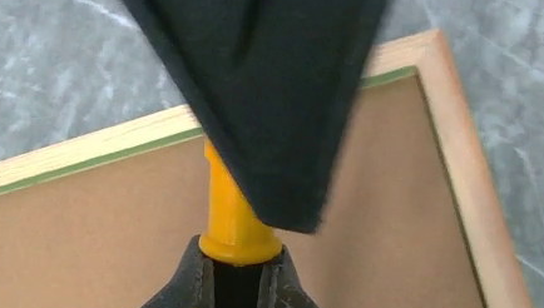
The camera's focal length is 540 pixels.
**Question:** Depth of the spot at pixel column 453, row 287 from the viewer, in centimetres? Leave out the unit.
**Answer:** 21.5

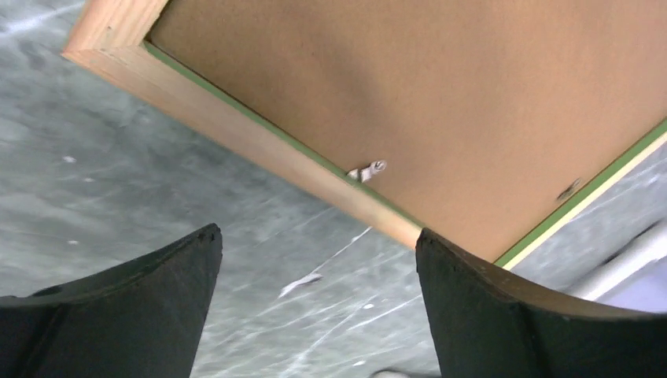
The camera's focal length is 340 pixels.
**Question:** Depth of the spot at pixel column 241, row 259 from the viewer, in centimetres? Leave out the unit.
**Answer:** 19.9

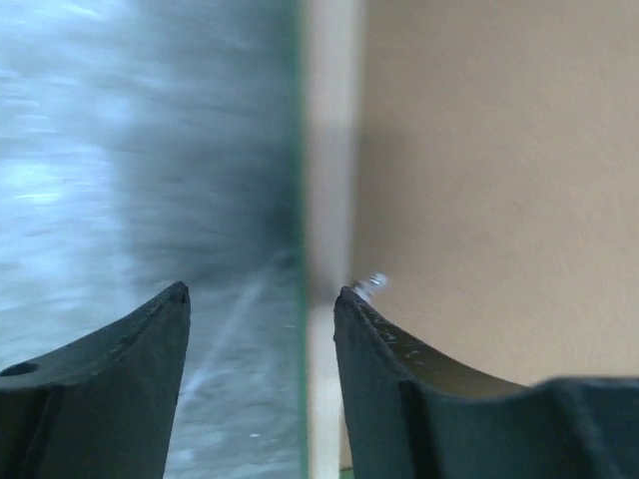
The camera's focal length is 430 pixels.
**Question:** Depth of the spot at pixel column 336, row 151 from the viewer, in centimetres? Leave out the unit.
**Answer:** 14.4

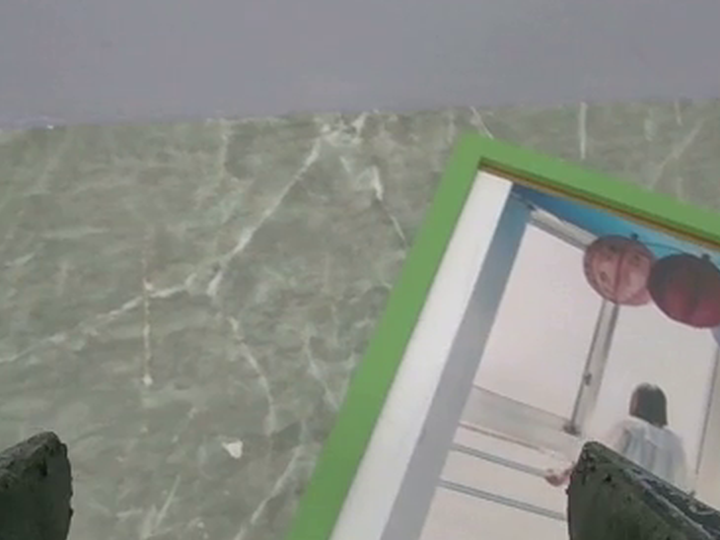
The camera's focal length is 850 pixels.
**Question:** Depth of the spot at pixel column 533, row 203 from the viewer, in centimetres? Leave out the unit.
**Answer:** 60.9

